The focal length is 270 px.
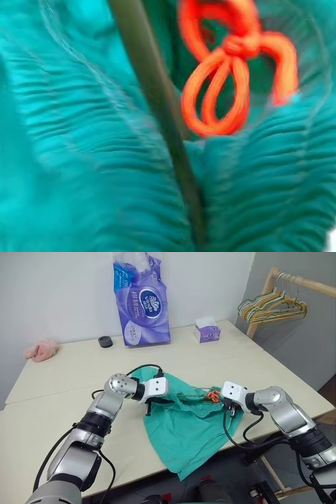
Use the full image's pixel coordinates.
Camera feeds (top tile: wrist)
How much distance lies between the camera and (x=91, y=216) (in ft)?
0.259

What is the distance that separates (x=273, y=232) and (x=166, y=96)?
4.0 centimetres

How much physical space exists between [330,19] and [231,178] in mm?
57

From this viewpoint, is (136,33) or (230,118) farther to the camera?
(230,118)

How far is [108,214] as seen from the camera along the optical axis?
0.076 metres

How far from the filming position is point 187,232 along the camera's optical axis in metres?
0.069

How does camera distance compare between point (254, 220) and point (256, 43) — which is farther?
point (256, 43)

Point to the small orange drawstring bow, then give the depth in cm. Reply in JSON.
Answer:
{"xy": [233, 73], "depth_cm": 9.3}

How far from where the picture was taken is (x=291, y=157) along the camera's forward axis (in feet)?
0.214

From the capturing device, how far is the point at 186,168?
2.94 inches

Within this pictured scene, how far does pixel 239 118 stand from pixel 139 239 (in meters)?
0.047

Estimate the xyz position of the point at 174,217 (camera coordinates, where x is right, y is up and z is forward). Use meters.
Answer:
(0.002, -0.023, 0.071)

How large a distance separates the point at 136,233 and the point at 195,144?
3.0 centimetres

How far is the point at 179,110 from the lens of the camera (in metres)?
0.077

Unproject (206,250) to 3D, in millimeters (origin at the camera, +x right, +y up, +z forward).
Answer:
(9, -30, 67)

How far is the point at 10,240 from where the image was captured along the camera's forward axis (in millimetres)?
89

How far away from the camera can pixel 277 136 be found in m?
0.070
